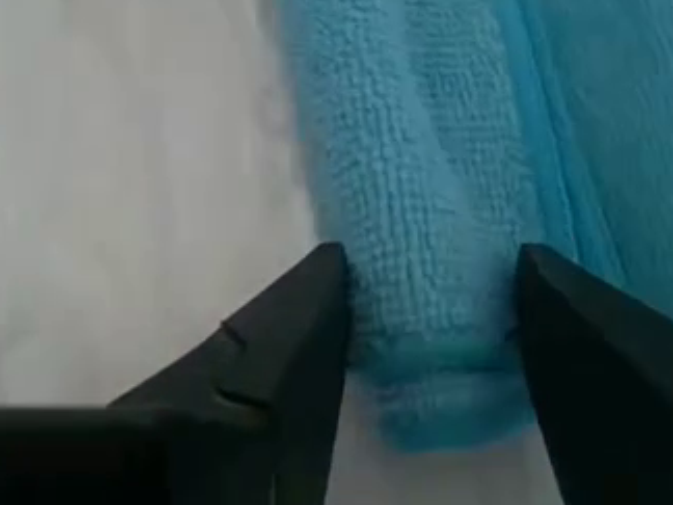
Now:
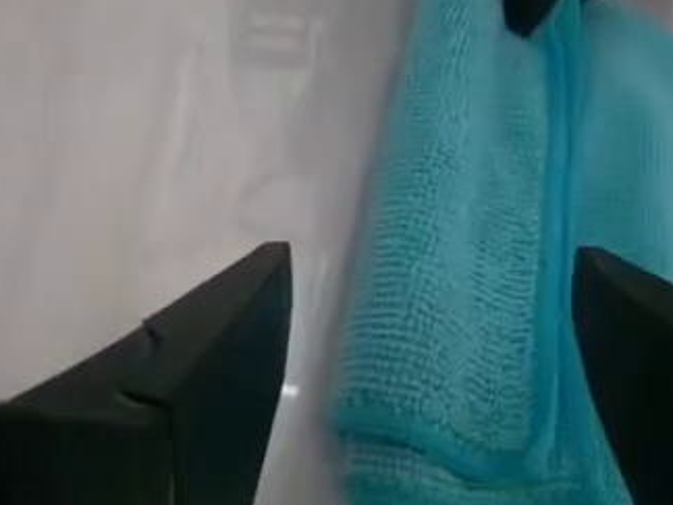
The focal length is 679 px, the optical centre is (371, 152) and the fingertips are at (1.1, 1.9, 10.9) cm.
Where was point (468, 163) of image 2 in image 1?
out of view
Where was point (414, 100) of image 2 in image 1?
out of view
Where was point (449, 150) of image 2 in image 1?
out of view
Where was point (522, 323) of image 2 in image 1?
[515, 169]
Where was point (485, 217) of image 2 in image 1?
[425, 50]
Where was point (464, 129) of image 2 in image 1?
out of view
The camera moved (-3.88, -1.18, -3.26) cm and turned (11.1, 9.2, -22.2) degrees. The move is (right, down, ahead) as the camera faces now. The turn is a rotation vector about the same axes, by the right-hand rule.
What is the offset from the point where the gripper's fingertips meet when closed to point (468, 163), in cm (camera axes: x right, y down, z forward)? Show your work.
In image 1: out of view, so can't triangulate
Depth by eye ≈ 16.8 cm
Right of the camera = (x − centre x) × depth ÷ focal length = (468 − 371) × 16.8 ÷ 679 = 2.4 cm
Down from the camera = (y − centre y) × depth ÷ focal length = (163 − 152) × 16.8 ÷ 679 = 0.3 cm
Offset = (right, down, depth) − fingertips = (2.4, 0.3, 16.8) − (1.1, 1.9, 10.9) = (1.3, -1.6, 5.9) cm
Between the fingers? no
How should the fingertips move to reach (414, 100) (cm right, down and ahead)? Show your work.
In image 1: out of view, so can't triangulate
Depth by eye ≈ 17.3 cm
Right of the camera = (x − centre x) × depth ÷ focal length = (414 − 371) × 17.3 ÷ 679 = 1.1 cm
Down from the camera = (y − centre y) × depth ÷ focal length = (100 − 152) × 17.3 ÷ 679 = -1.3 cm
Offset = (right, down, depth) − fingertips = (1.1, -1.3, 17.3) − (1.1, 1.9, 10.9) = (0.0, -3.2, 6.4) cm
Between the fingers? no
